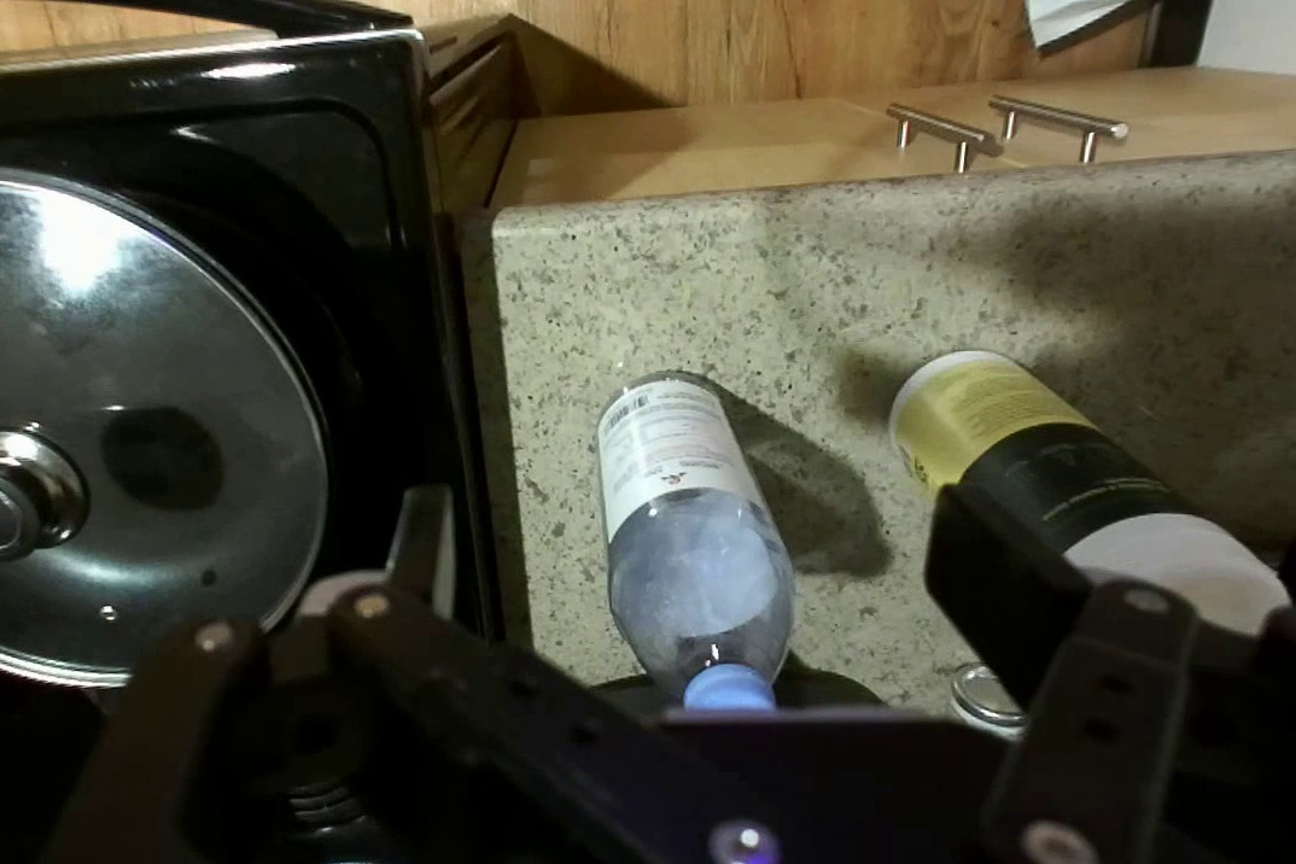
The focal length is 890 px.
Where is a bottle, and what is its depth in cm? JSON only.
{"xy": [700, 571], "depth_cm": 35.8}
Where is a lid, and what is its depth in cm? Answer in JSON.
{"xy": [40, 436], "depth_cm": 40.2}
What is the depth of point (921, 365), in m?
0.514
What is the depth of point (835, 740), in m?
0.094
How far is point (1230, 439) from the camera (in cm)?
53.2
